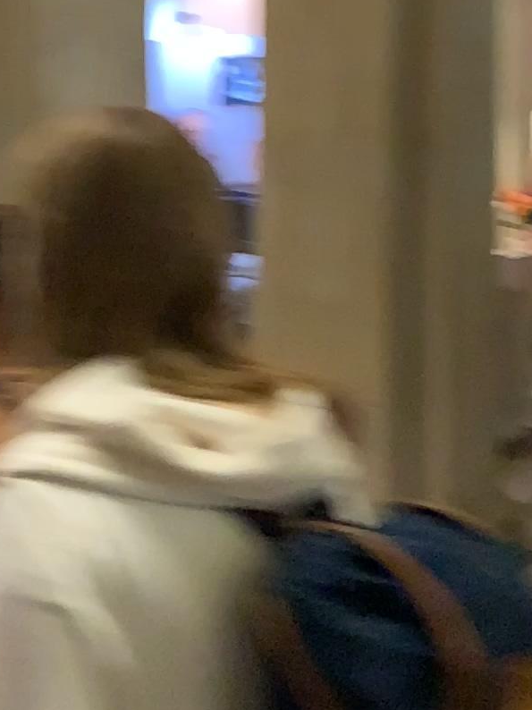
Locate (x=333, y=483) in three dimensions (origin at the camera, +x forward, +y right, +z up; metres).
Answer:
(1.08, 0.05, -0.09)

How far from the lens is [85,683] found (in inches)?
40.6

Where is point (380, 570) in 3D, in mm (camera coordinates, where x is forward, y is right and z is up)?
(1047, 80, -152)

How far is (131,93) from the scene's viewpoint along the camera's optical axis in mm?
3821

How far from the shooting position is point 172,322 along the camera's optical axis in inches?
46.5

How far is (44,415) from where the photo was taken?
3.70 feet

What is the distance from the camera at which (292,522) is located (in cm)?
108

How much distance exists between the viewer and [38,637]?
1029mm

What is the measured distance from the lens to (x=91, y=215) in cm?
115

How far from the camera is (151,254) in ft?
3.79

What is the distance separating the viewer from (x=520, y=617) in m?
1.06
